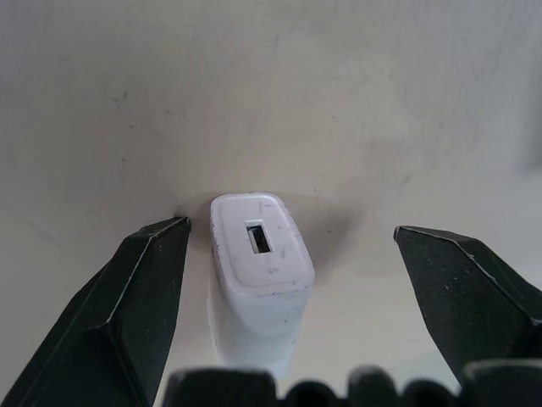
The range offset of the spot at (304,197) beyond the white charger at (258,271) is 27 mm.
Ranking the spot at (362,204) and the spot at (170,225) by depth, the farther comes out as the spot at (362,204).
The estimated depth of the spot at (530,101) from the camera is 108 mm.
From the lens, the spot at (385,143) is about 105 mm away.
